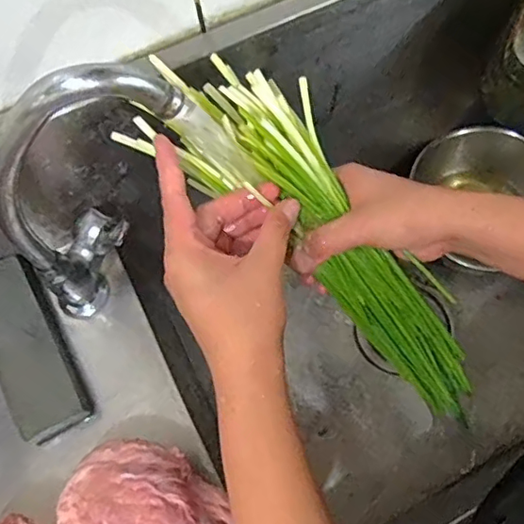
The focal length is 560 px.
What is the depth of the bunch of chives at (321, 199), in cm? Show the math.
Opposite edges: (256, 68), (461, 420)
Physical size ~ 29.8 cm
Apparent size = sqrt((461 - 256)**2 + (420 - 68)**2) = 407 px
Depth = focal length * physical size / apparent size = 560 * 29.8 / 407 = 41.0 cm
